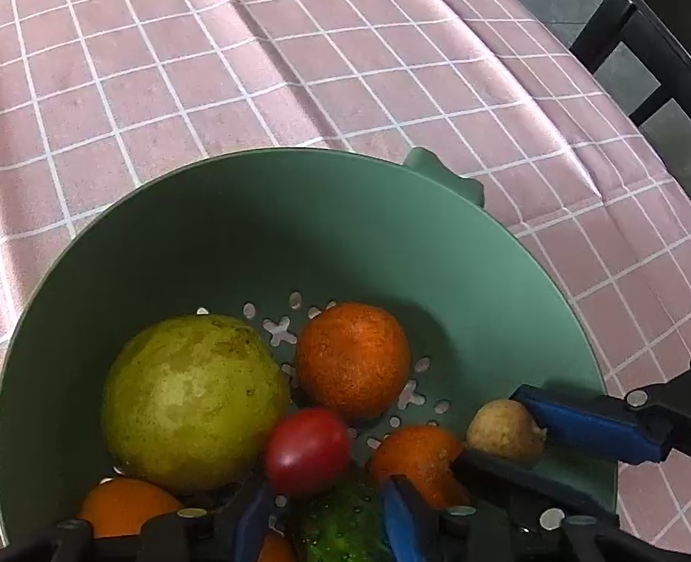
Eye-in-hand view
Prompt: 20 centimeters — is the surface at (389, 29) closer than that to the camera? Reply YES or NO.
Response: NO

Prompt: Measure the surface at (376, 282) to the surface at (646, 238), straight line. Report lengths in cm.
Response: 22.5 centimeters

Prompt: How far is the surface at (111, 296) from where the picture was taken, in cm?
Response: 17.0 centimeters

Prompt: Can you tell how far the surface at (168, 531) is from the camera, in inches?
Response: 3.4 inches

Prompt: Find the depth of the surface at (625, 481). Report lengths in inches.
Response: 9.9 inches

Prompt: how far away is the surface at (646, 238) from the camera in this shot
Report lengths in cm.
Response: 34.0 centimeters

